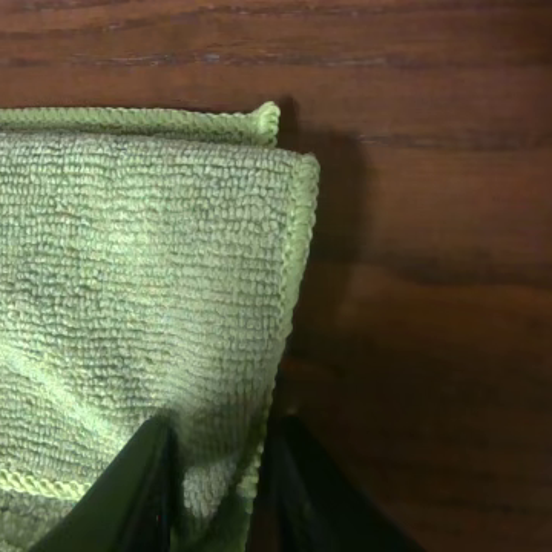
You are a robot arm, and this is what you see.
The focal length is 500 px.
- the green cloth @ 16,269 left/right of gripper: Left
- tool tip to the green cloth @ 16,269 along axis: 1.0 inches
